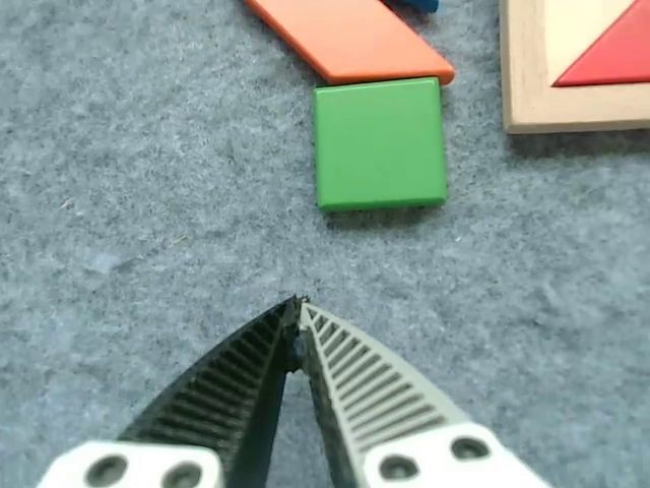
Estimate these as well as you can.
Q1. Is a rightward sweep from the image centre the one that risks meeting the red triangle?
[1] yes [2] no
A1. [1]

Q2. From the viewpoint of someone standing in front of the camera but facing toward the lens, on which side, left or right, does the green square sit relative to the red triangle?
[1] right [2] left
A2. [1]

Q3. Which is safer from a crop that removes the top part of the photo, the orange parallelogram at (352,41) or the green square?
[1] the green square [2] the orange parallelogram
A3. [1]

